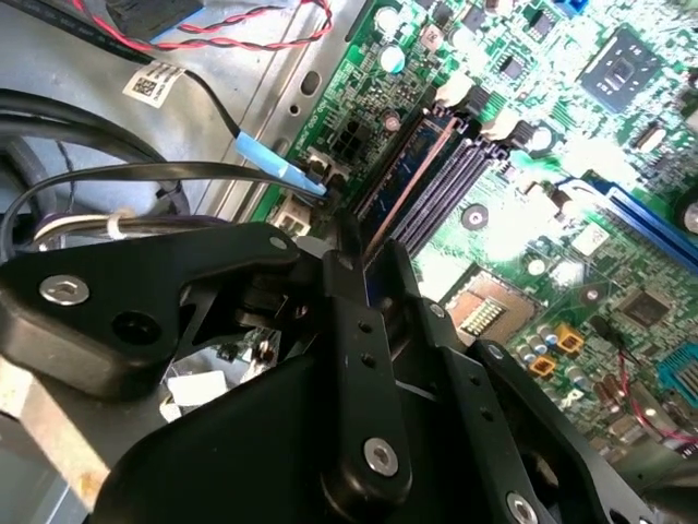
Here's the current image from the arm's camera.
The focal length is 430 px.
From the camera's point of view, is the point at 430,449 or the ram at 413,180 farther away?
the ram at 413,180
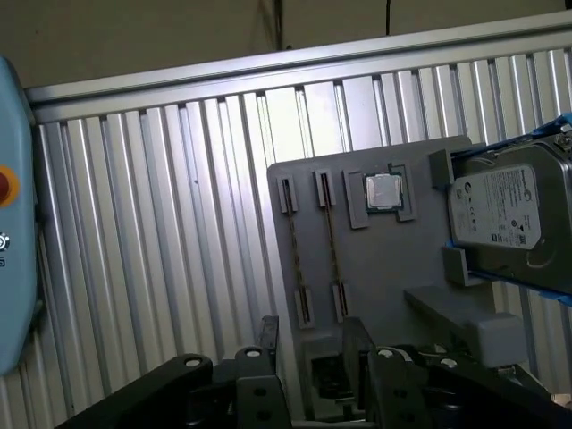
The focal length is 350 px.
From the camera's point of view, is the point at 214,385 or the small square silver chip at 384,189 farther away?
the small square silver chip at 384,189
